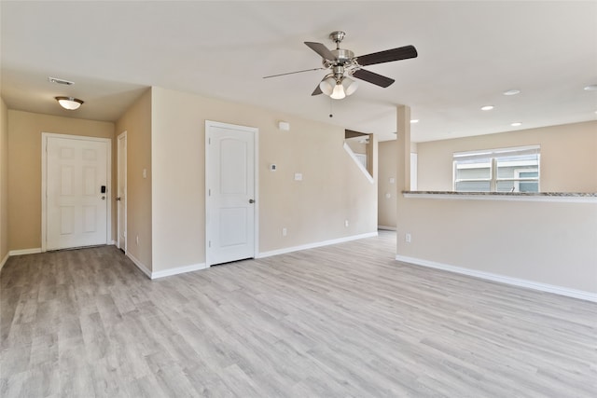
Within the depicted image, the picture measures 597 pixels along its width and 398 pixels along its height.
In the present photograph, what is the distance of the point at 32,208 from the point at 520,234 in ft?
24.8

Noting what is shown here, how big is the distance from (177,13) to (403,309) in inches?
125

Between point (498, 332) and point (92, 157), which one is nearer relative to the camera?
point (498, 332)

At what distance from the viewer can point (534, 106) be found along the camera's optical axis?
15.2 ft

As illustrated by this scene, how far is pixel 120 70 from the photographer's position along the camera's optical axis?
10.3 ft

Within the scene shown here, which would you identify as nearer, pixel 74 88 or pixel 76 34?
pixel 76 34

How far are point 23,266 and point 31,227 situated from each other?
42.3 inches

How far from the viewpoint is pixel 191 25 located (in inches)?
90.0

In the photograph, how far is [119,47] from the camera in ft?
8.61

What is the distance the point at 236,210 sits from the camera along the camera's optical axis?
4.50 m

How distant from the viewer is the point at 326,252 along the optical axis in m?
5.27

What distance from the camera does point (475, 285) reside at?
137 inches

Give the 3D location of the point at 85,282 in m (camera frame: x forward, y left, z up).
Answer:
(3.52, 2.62, -1.03)

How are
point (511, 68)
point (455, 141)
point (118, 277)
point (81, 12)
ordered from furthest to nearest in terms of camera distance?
point (455, 141) → point (118, 277) → point (511, 68) → point (81, 12)

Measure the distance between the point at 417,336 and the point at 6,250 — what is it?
6039mm

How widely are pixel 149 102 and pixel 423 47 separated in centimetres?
328

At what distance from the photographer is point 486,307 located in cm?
284

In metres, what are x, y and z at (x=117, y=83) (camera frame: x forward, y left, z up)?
(3.51, 2.22, 1.42)

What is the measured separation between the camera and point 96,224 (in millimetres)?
5637

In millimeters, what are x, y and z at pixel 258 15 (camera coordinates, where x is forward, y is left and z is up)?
(2152, 298, 1381)

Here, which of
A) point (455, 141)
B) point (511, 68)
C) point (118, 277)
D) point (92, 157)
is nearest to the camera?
point (511, 68)

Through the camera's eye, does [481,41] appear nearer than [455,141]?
Yes

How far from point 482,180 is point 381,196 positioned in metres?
2.52
